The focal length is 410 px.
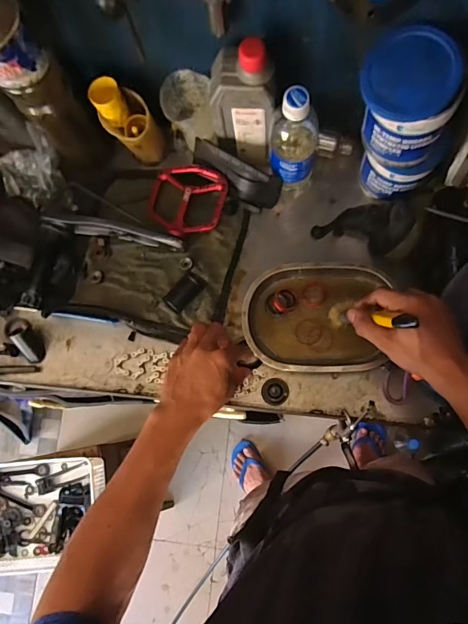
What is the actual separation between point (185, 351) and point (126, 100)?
350mm

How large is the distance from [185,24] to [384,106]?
23.9 centimetres

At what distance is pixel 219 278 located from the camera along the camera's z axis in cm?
62.1

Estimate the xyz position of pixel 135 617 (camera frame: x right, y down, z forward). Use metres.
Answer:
(-0.324, 1.005, 1.253)

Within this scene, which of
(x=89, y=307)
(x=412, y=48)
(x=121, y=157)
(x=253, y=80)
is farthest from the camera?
(x=121, y=157)

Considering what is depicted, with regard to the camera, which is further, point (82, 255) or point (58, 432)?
point (58, 432)

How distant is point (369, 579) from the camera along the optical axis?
277 mm

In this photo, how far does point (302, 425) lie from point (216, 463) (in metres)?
0.328

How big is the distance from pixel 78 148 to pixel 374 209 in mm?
439

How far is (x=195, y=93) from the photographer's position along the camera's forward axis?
0.624m

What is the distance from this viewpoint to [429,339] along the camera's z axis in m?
0.433

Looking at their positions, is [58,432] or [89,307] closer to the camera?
[89,307]

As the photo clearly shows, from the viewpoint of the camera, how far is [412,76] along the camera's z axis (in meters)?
0.458

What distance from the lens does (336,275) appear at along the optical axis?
0.595 m

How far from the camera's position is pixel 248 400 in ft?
1.881

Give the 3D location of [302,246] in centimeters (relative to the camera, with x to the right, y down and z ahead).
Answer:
(10.3, -9.3, 62.5)

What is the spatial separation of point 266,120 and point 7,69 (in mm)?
288

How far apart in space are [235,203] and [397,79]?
262 millimetres

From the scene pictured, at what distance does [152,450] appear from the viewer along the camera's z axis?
43.2cm

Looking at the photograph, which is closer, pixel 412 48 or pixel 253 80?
pixel 412 48

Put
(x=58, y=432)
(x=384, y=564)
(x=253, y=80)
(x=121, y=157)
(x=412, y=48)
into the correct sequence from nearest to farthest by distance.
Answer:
(x=384, y=564), (x=412, y=48), (x=253, y=80), (x=121, y=157), (x=58, y=432)

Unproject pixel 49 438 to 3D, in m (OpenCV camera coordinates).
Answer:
(-0.655, 0.457, 1.471)

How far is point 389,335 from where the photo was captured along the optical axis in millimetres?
459
